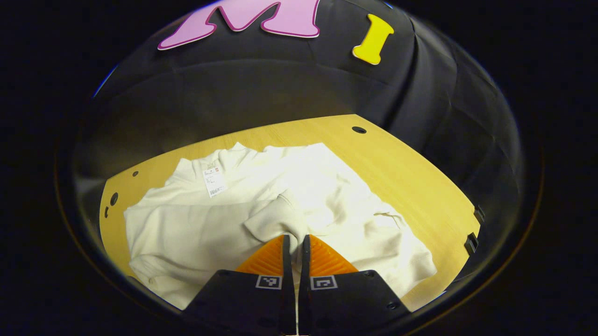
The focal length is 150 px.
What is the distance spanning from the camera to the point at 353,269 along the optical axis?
7.4 centimetres

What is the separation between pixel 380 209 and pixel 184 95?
46.7cm

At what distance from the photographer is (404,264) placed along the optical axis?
0.13 m

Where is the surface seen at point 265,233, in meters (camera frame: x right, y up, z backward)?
(-0.037, -0.080, -0.155)

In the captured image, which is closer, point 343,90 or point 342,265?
point 342,265

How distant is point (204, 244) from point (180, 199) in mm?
122

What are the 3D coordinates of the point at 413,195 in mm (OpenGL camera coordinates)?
(267, -63, -268)

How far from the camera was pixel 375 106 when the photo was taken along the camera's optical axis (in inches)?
21.50

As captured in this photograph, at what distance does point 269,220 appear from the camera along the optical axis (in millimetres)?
160

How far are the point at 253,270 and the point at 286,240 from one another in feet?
0.17

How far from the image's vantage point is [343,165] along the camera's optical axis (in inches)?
12.28

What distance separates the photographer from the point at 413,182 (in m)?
0.30

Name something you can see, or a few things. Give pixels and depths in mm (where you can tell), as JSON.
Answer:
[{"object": "tabletop", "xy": [402, 172], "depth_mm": 326}, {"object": "garment", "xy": [261, 210]}]

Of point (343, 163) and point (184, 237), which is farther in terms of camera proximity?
point (343, 163)

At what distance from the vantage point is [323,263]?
0.283 feet

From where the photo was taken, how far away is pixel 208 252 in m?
0.15

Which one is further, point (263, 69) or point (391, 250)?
point (263, 69)

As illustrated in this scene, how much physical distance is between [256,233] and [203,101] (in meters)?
0.33
